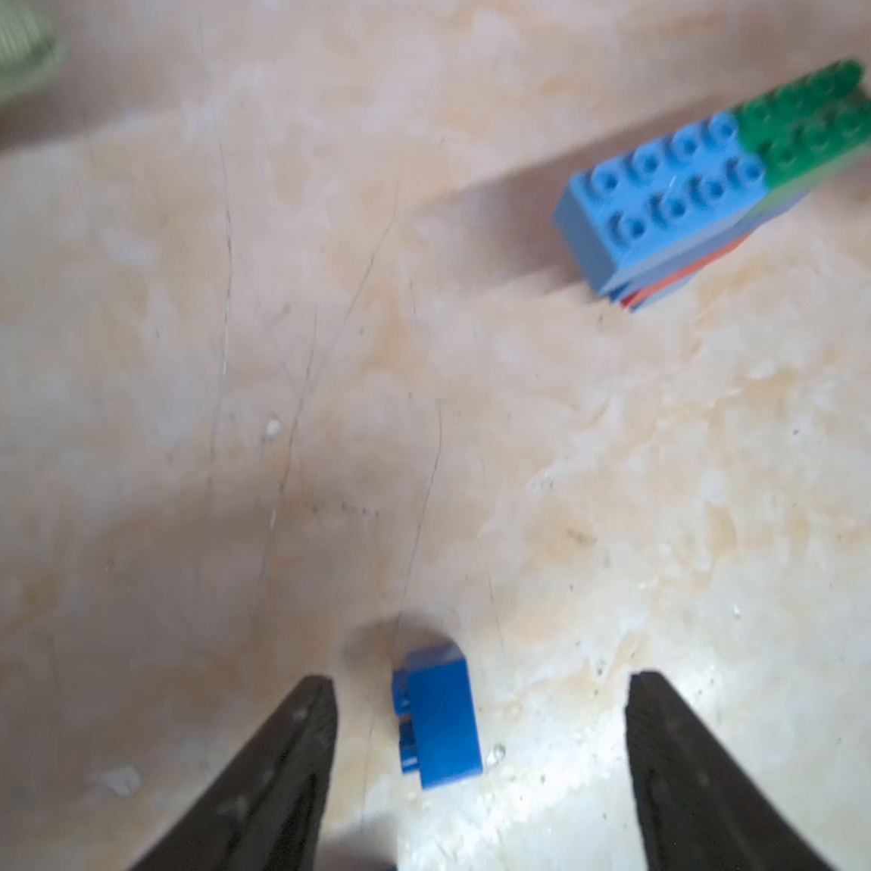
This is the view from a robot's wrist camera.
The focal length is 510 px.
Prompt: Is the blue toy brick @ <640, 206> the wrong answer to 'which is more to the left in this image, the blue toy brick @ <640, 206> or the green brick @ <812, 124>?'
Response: No

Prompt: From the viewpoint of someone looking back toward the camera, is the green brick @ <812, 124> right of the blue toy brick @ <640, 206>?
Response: No

